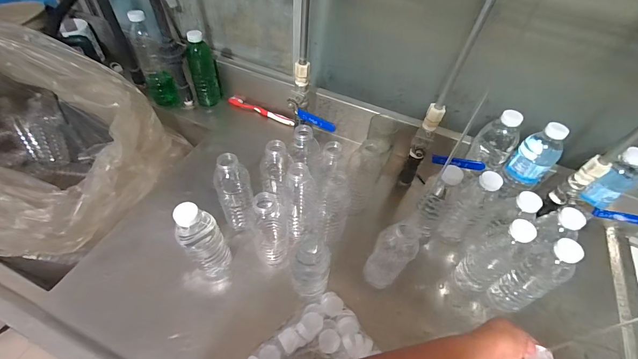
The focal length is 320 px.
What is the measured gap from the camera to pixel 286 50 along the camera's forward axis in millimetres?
812

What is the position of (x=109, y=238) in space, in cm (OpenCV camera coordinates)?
(-38.7, 10.8, 58.2)

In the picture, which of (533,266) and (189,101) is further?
(189,101)

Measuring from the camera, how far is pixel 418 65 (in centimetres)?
67.4

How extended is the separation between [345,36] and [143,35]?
450 millimetres

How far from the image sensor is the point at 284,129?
30.69 inches

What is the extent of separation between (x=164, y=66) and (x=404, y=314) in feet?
2.51

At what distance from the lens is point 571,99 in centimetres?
59.9

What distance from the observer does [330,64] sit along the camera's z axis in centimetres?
73.6

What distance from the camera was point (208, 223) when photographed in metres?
0.46

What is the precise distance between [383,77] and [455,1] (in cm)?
19.4

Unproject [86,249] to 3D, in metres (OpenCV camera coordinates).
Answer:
(-0.404, 0.122, 0.550)

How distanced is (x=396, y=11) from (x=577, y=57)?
0.35 meters

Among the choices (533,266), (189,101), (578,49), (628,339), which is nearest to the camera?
(533,266)

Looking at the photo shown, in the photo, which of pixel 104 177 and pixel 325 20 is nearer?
pixel 104 177

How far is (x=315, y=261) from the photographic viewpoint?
0.58 m

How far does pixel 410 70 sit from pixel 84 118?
2.710 feet

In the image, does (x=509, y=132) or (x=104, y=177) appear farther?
(x=104, y=177)

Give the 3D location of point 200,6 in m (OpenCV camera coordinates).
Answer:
(-0.317, -0.460, 0.841)

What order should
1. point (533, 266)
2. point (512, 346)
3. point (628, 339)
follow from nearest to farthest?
point (512, 346), point (533, 266), point (628, 339)

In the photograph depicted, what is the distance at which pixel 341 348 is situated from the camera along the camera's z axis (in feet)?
1.51

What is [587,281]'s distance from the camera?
0.58 metres

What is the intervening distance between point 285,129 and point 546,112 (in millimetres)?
550
